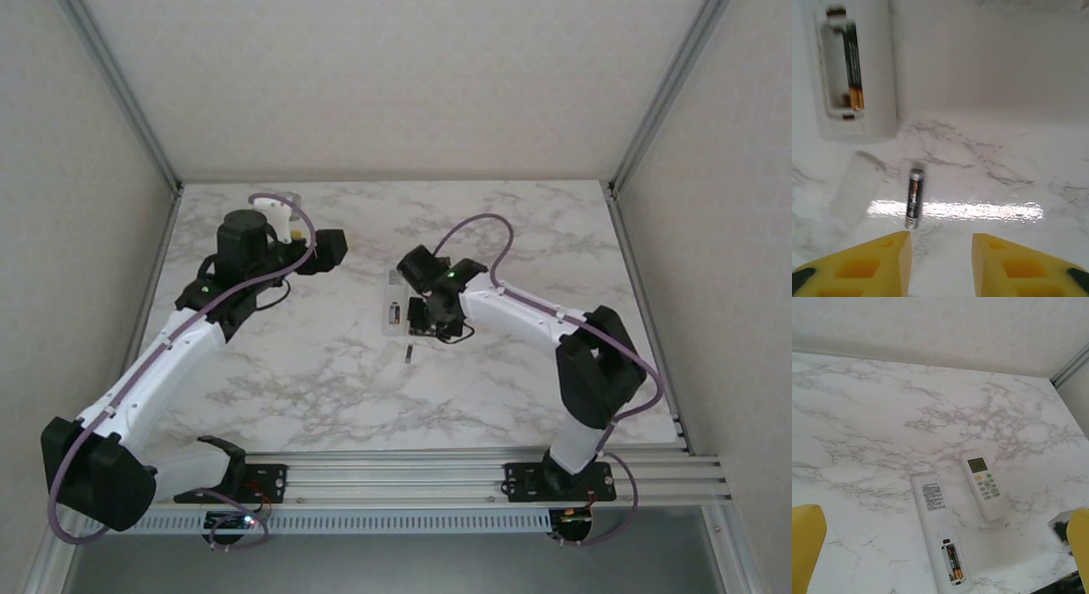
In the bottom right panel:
Q1. In the direction the gripper is pointing, how far off is the opened remote at column 932, row 510 in mm?
A1. 202 millimetres in the pointing direction.

Q2. The opened remote at column 932, row 510 is to the right of the end effector, true? Return a boolean.
A2. False

